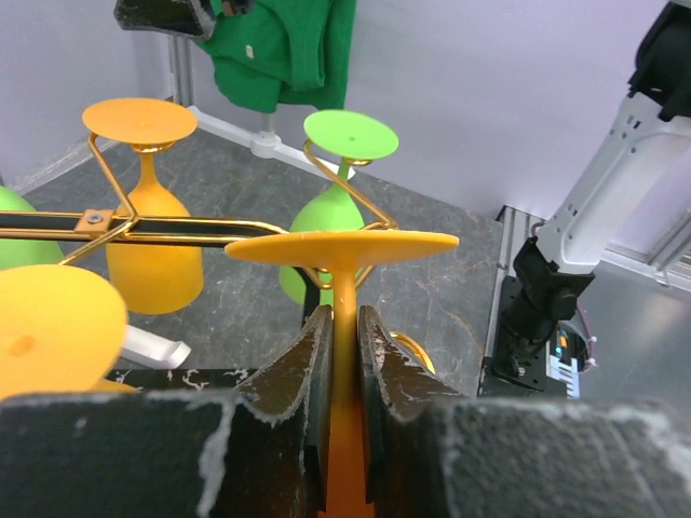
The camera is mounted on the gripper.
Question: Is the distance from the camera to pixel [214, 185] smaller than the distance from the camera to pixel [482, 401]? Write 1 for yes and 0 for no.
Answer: 0

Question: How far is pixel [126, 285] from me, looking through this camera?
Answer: The camera is 34.9 centimetres from pixel [126, 285].

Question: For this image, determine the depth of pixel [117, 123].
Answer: I'd say 29.0 centimetres.

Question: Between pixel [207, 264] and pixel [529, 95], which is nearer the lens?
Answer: Pixel [207, 264] is closer.

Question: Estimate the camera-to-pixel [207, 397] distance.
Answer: Roughly 3.4 centimetres.

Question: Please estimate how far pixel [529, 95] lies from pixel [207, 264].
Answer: Around 59.1 centimetres.

